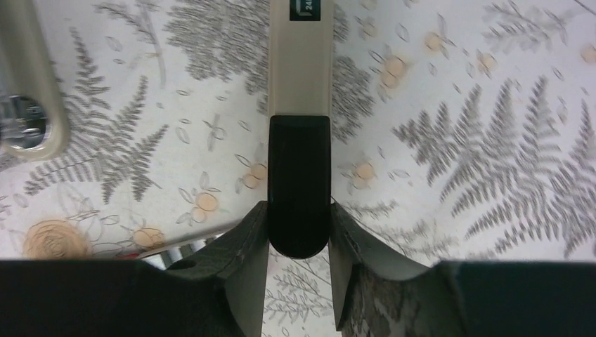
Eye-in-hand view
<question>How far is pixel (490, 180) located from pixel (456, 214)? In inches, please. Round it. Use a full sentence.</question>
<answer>The Euclidean distance from pixel (490, 180) to pixel (456, 214) measures 1 inch.</answer>
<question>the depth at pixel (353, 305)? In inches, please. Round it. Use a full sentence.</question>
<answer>The depth of pixel (353, 305) is 3 inches.</answer>
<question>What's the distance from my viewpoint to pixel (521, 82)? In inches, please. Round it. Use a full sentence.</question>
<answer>Relative to the camera, pixel (521, 82) sits at a depth of 7 inches.</answer>
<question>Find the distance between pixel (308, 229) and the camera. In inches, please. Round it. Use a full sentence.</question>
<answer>The estimated depth of pixel (308, 229) from the camera is 5 inches.</answer>
